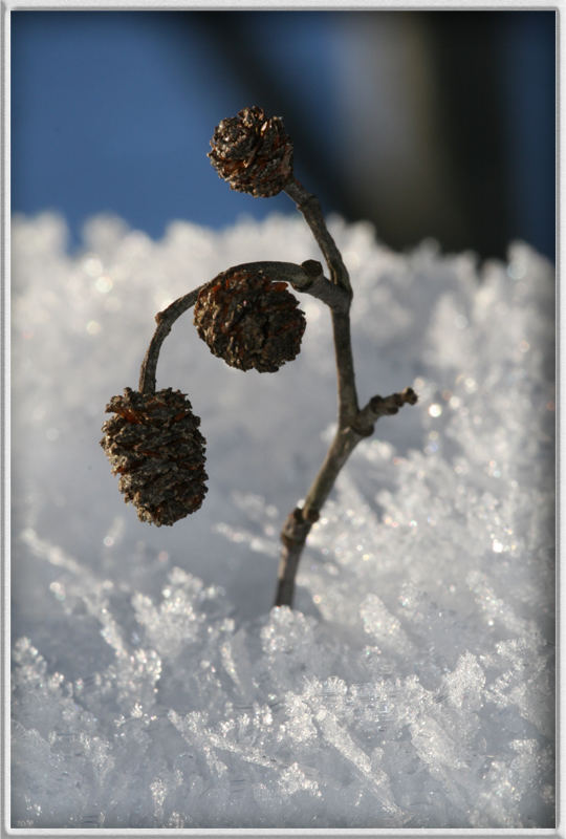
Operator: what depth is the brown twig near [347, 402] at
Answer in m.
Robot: Around 0.147 meters.
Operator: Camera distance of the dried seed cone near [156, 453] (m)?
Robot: The camera is 0.127 meters from the dried seed cone near [156, 453].
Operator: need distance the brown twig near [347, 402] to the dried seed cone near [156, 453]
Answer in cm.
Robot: Around 3.0 centimeters, point to point.
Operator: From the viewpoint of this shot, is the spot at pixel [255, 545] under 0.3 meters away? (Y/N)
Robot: Y.
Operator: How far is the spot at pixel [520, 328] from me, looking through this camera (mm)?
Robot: The camera is 215 millimeters from the spot at pixel [520, 328].
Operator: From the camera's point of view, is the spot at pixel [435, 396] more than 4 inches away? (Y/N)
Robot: Y.
